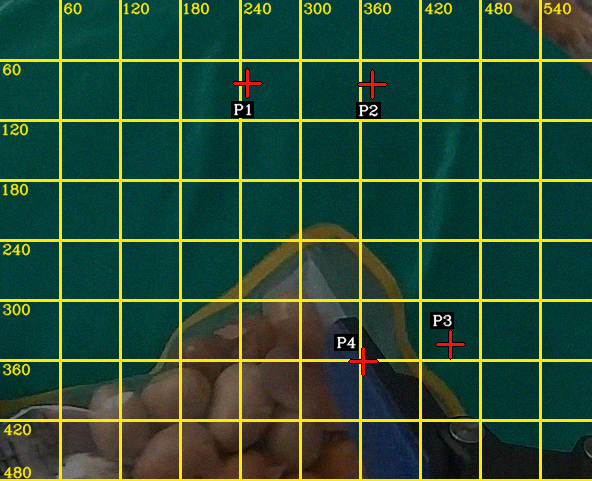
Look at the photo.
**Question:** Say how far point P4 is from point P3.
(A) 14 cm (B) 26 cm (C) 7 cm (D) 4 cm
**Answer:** C

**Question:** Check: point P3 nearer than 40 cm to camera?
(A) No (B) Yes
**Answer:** B

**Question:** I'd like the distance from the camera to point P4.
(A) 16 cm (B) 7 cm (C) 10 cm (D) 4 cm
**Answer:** C

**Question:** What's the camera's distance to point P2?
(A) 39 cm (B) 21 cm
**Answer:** B

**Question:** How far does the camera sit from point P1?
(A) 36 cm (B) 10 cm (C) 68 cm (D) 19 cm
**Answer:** D

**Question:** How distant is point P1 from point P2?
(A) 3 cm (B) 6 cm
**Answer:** B

